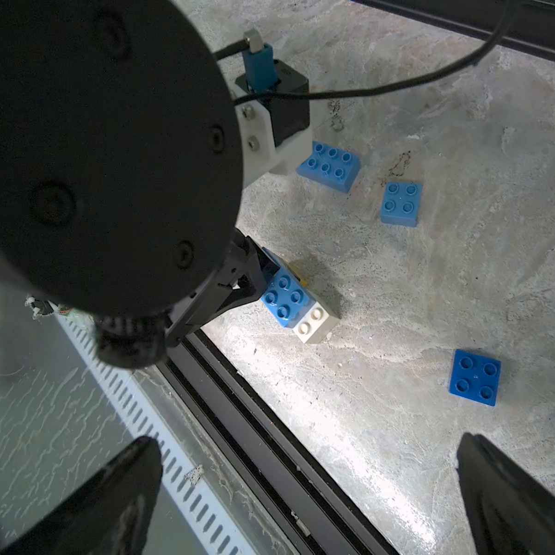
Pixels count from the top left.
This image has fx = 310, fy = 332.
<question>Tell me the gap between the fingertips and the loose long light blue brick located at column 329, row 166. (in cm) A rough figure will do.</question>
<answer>Roughly 26 cm</answer>
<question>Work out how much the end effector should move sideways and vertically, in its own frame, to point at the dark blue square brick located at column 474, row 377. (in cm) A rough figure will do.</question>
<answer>Right: 13 cm, then down: 8 cm</answer>
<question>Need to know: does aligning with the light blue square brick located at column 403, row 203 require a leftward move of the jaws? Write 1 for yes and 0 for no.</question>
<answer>0</answer>
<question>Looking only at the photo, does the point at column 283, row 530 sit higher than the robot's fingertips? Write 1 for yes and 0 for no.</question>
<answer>0</answer>
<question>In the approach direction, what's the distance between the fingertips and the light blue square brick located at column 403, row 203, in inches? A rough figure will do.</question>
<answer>Roughly 8 in</answer>
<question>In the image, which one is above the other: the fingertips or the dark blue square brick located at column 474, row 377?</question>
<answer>The dark blue square brick located at column 474, row 377</answer>
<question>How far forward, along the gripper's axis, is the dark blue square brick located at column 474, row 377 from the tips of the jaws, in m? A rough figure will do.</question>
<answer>Roughly 0.12 m</answer>
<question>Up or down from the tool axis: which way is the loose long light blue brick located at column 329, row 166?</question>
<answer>Up</answer>
